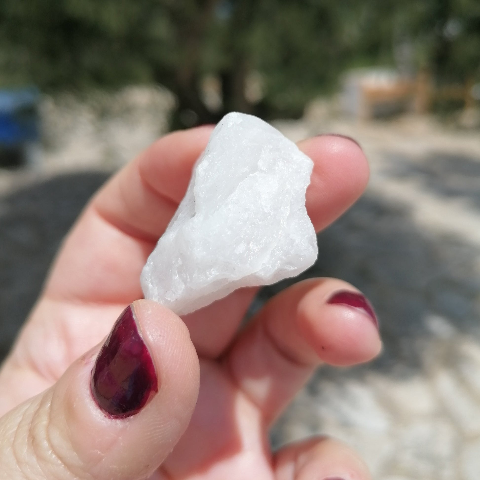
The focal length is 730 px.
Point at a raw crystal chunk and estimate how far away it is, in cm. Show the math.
Pixel: (234, 219)
Edges: (175, 311), (286, 138)
Apparent size = √((286 − 175)² + (311 − 138)²) = 206 px
Real size ≈ 3.4 cm
Distance = focal length × real size ÷ apparent size = 730 × 3.4 ÷ 206 = 12.0 cm
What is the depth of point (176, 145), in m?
0.138
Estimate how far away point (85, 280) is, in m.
0.148
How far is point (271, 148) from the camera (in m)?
0.126
